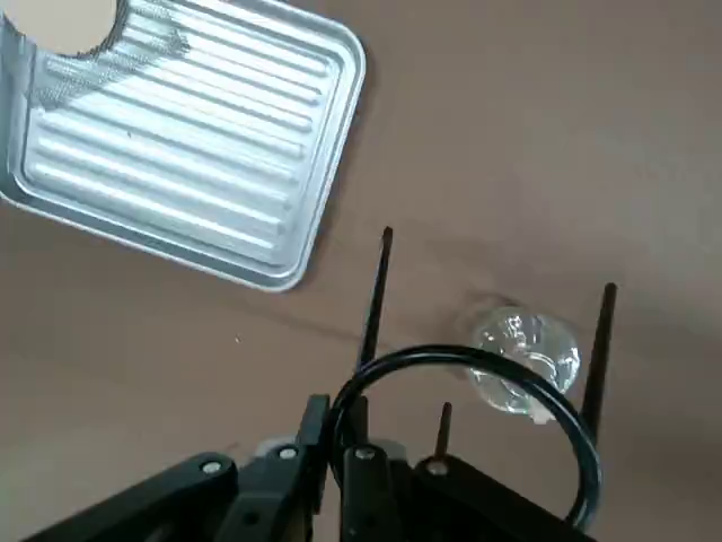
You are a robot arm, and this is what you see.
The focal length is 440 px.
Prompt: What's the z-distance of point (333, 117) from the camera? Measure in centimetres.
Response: The depth is 31.3 centimetres.

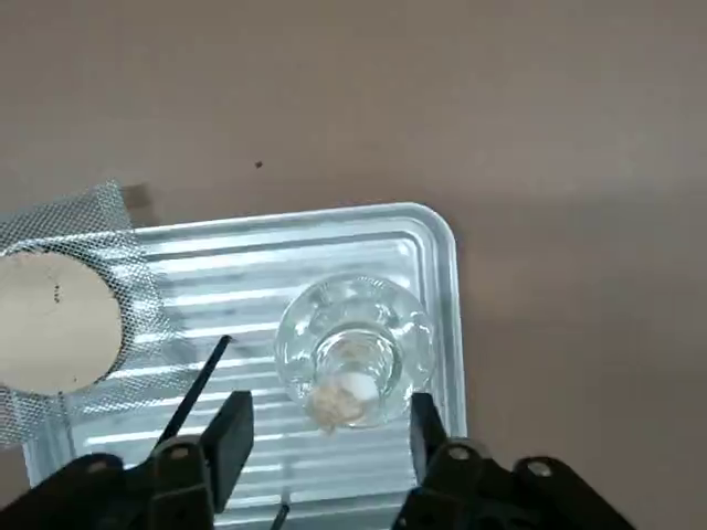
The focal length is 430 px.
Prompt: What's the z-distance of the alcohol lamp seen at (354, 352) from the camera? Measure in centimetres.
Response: The depth is 17.0 centimetres.

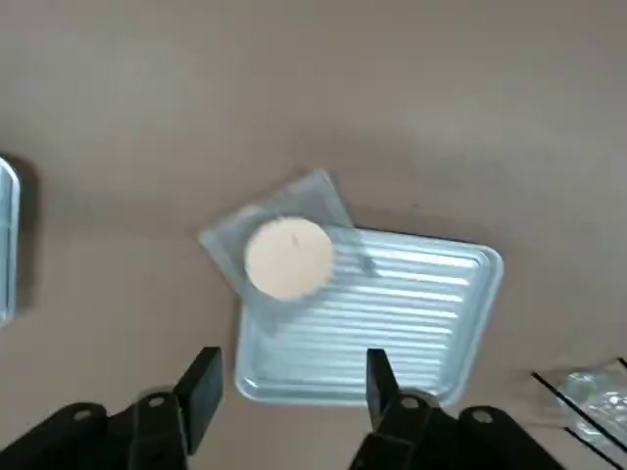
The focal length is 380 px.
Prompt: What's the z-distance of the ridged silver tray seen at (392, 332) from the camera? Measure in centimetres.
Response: The depth is 41.0 centimetres.

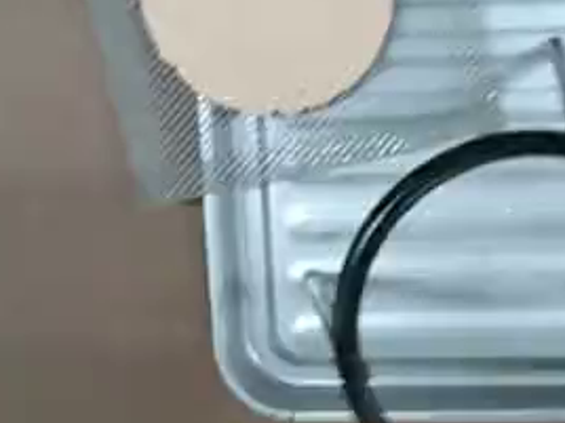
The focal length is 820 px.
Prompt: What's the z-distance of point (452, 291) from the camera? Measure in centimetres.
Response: The depth is 28.6 centimetres.

